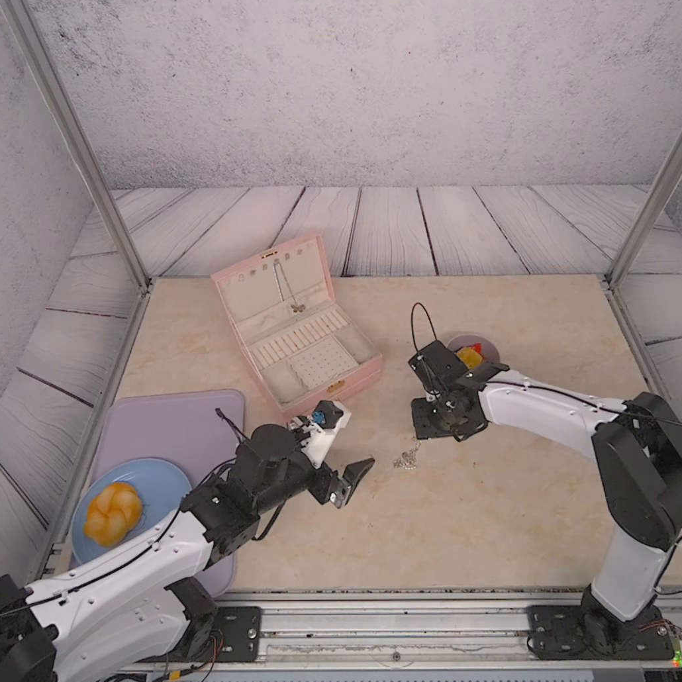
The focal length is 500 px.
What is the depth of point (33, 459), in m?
0.85
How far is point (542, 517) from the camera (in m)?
0.87
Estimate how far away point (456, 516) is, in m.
0.86
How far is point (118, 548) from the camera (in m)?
0.52
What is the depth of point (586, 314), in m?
1.17
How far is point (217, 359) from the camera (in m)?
1.10
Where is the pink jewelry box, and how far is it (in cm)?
(299, 348), 101.8 cm
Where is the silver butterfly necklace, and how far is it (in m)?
(277, 265), 0.978 m
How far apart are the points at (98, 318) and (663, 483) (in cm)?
104.8
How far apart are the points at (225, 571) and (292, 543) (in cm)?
11.3
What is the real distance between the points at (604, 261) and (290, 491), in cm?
97.7
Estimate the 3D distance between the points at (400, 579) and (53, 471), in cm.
64.7
